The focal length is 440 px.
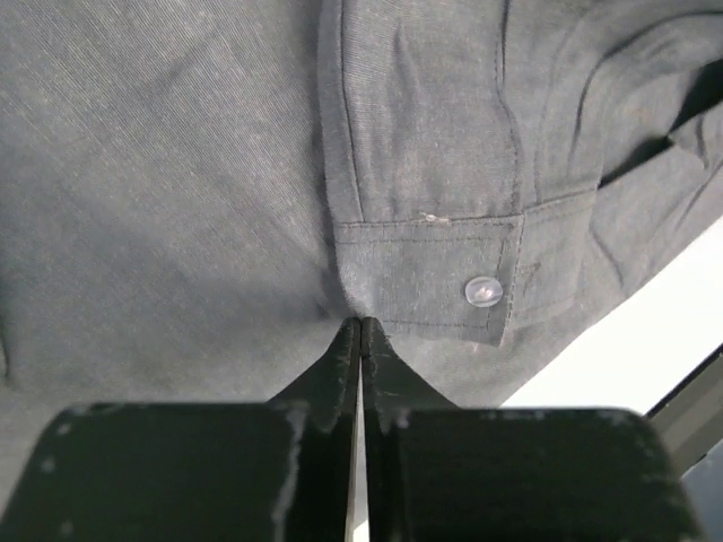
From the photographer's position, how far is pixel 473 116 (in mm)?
133

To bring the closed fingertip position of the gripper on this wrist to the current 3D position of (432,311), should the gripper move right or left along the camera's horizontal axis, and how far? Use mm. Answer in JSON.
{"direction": "right", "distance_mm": 24}

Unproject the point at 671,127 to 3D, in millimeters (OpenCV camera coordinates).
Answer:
(127, -59, 178)

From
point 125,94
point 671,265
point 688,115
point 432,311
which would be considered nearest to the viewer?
point 125,94

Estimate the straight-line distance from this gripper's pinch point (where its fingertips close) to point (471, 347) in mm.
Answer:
55

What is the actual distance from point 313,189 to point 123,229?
1.98 inches

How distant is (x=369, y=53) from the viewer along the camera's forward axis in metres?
0.113

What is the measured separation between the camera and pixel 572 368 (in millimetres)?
229

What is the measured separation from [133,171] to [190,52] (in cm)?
3.1

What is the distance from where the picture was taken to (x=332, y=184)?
0.124m

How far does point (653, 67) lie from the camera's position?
156mm

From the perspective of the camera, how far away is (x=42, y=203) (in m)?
0.101

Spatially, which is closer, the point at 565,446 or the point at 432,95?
the point at 565,446

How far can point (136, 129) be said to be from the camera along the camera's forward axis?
10.2 centimetres

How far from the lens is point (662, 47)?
15.2 centimetres

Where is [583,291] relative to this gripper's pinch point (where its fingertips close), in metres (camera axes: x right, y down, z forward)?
(0.098, -0.008, 0.042)

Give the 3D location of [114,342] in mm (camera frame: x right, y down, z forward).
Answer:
(-70, 20, 121)

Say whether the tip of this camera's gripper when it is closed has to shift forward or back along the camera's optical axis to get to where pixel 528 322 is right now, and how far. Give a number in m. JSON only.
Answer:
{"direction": "forward", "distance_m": 0.027}

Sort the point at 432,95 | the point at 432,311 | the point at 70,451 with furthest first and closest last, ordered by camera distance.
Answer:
the point at 432,311
the point at 432,95
the point at 70,451

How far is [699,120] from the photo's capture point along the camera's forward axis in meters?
0.174

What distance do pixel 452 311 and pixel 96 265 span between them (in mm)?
106

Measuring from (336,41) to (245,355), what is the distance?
0.309 ft

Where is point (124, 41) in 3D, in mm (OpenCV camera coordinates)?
(-52, -49, 94)

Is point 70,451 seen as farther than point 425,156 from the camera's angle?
No

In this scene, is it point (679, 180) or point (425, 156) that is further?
point (679, 180)

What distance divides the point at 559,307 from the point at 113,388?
165 millimetres

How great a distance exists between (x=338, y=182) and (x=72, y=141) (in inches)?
2.53
